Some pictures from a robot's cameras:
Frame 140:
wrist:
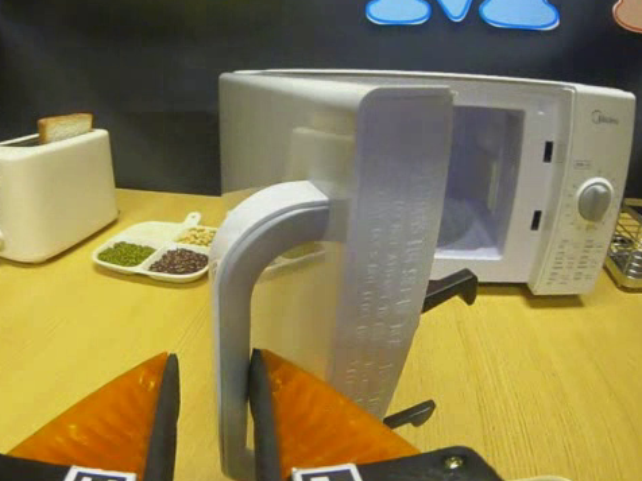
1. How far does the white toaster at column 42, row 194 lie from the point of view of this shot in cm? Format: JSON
{"value_cm": 43.6}
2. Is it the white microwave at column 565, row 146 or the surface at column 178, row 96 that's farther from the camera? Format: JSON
{"value": "surface at column 178, row 96"}
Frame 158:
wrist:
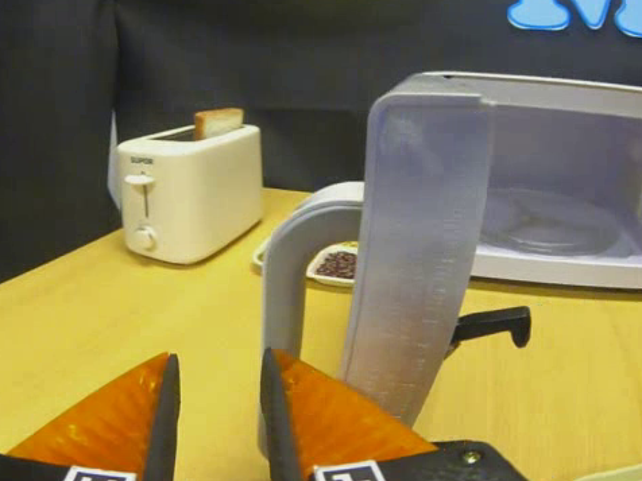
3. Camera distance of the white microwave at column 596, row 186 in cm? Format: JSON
{"value_cm": 56.0}
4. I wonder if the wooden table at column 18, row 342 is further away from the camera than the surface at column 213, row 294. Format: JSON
{"value": false}
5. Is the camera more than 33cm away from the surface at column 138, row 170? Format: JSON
{"value": true}
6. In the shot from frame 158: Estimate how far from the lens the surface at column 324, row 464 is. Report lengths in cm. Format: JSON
{"value_cm": 9.1}
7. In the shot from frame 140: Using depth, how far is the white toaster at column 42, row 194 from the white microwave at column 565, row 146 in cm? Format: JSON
{"value_cm": 55.9}
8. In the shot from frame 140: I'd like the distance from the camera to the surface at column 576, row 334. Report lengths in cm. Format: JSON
{"value_cm": 37.0}
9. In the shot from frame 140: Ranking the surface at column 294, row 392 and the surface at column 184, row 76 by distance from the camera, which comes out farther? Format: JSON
{"value": "surface at column 184, row 76"}
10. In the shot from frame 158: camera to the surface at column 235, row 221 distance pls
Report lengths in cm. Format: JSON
{"value_cm": 56.1}
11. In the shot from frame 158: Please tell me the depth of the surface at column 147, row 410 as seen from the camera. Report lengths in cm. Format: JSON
{"value_cm": 10.6}
